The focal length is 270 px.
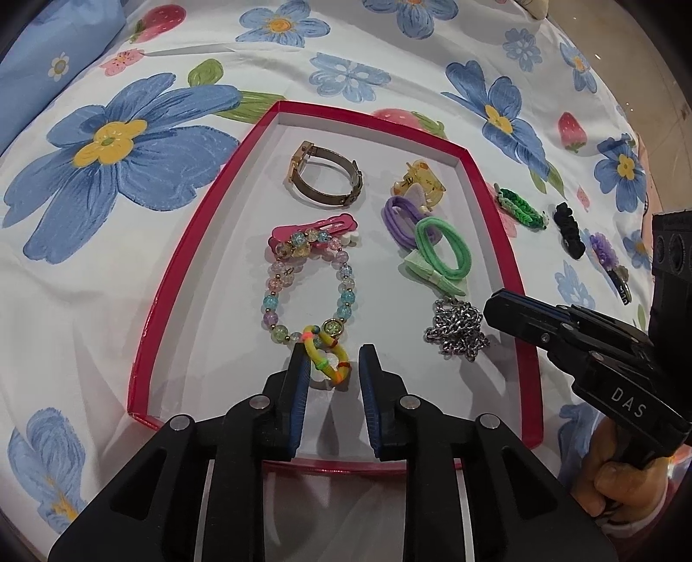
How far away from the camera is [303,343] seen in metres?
0.121

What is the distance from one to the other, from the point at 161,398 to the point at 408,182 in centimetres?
22.4

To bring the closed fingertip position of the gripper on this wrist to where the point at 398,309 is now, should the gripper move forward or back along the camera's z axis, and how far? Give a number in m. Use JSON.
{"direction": "forward", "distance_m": 0.026}

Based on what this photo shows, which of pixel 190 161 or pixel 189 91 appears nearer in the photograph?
pixel 190 161

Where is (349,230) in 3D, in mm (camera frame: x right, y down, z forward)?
(10, -35, 171)

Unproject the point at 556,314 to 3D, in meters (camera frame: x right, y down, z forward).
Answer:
(0.117, 0.016, 0.104)

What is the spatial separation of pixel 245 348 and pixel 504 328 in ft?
0.463

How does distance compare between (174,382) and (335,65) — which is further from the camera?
(335,65)

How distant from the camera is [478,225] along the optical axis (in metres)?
0.210

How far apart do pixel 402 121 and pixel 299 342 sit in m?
0.287

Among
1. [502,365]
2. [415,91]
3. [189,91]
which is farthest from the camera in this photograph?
[415,91]

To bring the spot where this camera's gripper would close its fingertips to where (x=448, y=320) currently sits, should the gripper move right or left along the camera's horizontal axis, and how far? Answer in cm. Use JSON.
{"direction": "right", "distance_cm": 7.2}

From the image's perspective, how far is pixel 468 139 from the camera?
292mm

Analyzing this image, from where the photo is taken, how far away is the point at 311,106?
225 mm

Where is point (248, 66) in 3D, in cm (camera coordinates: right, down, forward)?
(-11.1, -28.6, 25.0)

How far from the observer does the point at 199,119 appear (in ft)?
0.634

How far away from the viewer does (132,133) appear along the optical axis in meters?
0.171

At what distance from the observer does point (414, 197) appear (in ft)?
0.608

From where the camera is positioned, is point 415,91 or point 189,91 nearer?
point 189,91

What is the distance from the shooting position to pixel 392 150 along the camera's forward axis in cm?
24.7

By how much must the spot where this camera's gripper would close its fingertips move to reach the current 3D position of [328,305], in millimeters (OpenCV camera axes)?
(-3, -23, 18)

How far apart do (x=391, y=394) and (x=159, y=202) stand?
17.9 cm

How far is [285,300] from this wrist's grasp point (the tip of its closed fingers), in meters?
0.039

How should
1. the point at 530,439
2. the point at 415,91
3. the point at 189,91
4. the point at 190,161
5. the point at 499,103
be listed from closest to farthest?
the point at 530,439 < the point at 190,161 < the point at 189,91 < the point at 415,91 < the point at 499,103

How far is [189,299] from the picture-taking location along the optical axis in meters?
0.128

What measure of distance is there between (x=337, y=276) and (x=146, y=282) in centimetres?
11.3

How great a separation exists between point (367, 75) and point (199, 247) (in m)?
0.329
